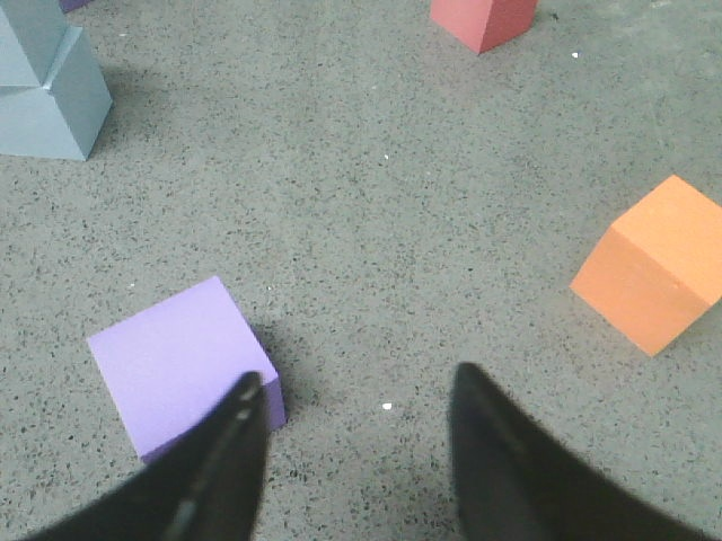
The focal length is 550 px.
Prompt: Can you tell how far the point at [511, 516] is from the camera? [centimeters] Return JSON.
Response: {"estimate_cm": 6.6}

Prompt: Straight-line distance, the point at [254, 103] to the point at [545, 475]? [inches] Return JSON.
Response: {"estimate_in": 15.1}

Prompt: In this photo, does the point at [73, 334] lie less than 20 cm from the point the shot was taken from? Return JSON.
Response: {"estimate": false}

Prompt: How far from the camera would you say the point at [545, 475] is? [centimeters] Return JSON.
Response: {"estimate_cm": 7.4}

